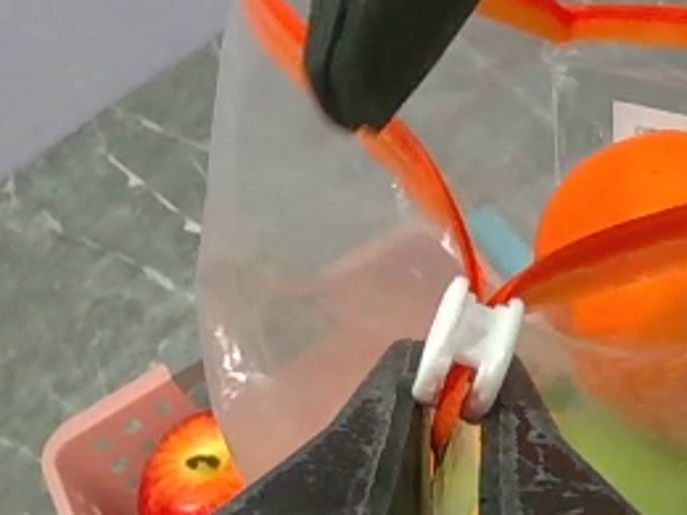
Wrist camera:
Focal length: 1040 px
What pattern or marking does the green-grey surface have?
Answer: It has pale, whitish vein-like streaks running across it, like marble.
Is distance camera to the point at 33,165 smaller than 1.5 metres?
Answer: Yes.
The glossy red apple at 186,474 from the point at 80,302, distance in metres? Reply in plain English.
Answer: roughly 0.234 metres
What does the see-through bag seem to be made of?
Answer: Clear plastic
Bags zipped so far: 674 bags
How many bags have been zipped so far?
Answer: 674 bags
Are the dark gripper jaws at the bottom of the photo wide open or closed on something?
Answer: They are closed around the small white slider.
